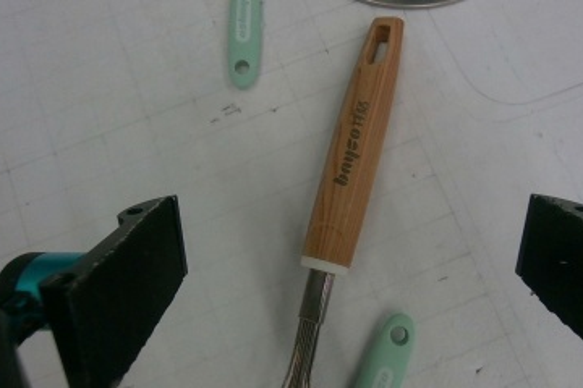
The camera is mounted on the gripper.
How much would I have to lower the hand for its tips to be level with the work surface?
51 millimetres

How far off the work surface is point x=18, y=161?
0 millimetres

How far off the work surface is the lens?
163 millimetres

